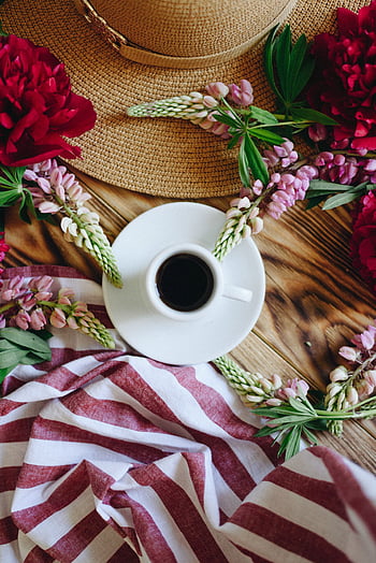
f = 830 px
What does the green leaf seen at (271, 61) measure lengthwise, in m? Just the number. 0.052
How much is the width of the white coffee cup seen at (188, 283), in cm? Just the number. 5.9
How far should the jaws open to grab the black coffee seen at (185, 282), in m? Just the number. 0.046
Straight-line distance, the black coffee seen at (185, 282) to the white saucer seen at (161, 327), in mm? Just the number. 41
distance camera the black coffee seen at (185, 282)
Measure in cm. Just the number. 64.7
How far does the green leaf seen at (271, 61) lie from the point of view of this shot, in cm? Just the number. 63.3
